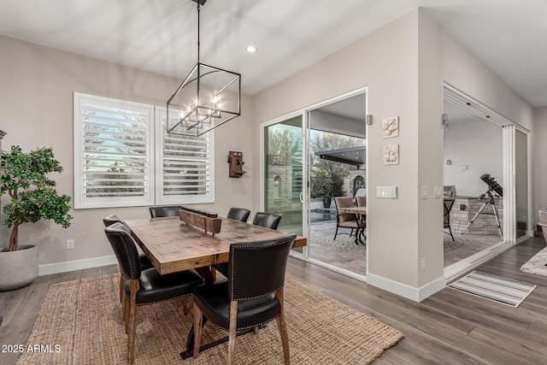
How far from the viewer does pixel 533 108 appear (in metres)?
6.12

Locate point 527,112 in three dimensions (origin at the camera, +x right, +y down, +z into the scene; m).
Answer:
(5.62, -1.55, 5.74)

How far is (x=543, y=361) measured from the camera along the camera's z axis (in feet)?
5.73

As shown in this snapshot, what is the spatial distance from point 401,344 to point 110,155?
4.17m

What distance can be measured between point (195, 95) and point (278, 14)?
2.43 meters

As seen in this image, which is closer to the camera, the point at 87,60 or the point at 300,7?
the point at 300,7

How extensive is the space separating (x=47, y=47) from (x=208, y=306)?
13.5 ft

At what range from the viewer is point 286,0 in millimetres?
2547

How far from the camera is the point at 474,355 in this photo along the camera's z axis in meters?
1.81

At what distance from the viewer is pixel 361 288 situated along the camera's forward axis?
2.95m

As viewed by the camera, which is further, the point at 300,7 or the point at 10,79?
the point at 10,79

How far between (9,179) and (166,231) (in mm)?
1972

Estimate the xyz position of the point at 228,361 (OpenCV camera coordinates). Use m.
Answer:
(-0.25, 0.98, 1.43)

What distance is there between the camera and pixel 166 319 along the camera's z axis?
2.27m

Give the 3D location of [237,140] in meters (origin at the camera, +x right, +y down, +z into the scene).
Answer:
(-0.71, -0.82, 5.07)

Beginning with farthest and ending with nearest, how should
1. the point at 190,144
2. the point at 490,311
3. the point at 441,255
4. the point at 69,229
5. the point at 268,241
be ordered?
the point at 190,144 > the point at 69,229 > the point at 441,255 > the point at 490,311 > the point at 268,241

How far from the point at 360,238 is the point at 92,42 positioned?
5336 millimetres

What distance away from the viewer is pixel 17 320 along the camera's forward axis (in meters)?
2.25

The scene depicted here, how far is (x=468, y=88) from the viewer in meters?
3.47

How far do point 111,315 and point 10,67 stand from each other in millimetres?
3340

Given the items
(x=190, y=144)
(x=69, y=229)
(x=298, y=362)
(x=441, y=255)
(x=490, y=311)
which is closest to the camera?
(x=298, y=362)

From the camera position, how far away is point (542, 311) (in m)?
2.43

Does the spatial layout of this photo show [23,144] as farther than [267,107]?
No
